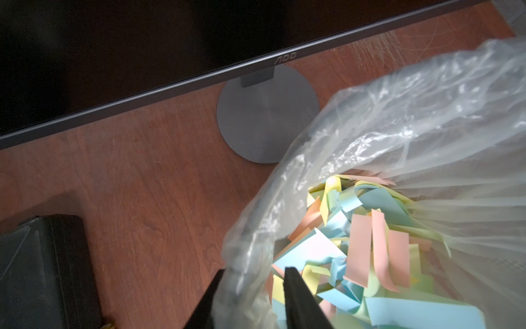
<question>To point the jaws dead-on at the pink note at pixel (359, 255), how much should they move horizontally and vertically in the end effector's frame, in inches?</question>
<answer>3.6 inches right, 2.2 inches down.</answer>
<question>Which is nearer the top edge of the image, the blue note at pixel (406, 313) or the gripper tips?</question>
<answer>The gripper tips.</answer>
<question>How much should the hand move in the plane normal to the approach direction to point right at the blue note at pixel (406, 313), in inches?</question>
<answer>5.1 inches right, 3.6 inches down.</answer>
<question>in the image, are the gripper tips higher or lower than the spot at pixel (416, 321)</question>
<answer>Higher.</answer>
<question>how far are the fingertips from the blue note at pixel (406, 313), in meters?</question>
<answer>0.161 meters.</answer>
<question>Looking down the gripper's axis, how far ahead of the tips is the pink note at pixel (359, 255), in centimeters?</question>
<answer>5.4 centimeters.</answer>
